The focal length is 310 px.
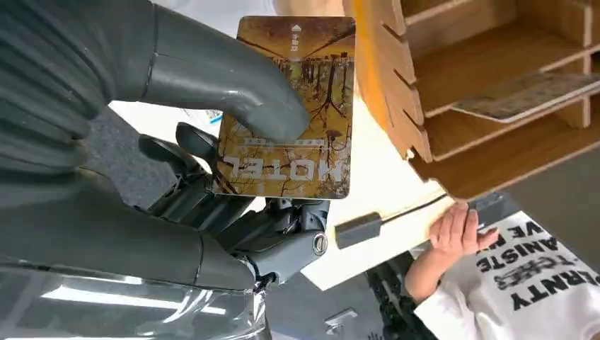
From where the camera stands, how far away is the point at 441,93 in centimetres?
18.4

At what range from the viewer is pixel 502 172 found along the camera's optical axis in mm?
199

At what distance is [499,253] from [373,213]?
18.38 inches

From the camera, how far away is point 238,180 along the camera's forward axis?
4.96 inches

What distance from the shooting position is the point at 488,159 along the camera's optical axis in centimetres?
20.8

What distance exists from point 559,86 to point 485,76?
0.042 m

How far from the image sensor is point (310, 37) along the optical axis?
12.6 centimetres

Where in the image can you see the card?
[327,119]

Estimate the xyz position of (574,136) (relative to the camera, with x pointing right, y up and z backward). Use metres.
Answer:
(0.179, 0.023, -0.198)

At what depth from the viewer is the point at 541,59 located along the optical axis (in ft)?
0.580

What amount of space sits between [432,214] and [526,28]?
0.405m

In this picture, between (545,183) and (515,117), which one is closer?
(515,117)

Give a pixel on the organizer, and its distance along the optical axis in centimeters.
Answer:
(424, 106), 18.0 centimeters

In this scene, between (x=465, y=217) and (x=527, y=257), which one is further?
(x=527, y=257)

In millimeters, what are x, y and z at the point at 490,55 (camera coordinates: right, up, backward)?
(121, 74, -194)

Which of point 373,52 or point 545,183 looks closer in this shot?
point 373,52

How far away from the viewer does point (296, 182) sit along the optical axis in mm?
124

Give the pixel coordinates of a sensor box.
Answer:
(357, 228)

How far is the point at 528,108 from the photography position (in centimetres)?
13.9
